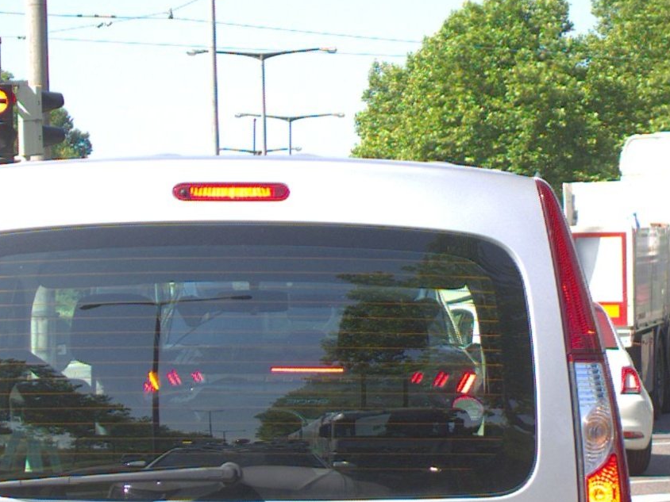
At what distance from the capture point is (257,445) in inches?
236

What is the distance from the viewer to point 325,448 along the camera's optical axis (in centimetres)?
539

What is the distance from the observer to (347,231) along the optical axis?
17.7 feet

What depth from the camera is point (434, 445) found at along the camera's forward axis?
19.7ft

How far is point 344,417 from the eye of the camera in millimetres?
5289

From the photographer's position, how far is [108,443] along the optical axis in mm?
7067

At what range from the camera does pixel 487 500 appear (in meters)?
5.39

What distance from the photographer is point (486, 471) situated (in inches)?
216

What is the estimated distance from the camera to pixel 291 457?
544cm

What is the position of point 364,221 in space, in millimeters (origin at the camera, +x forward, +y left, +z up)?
(5457, -59, 58)
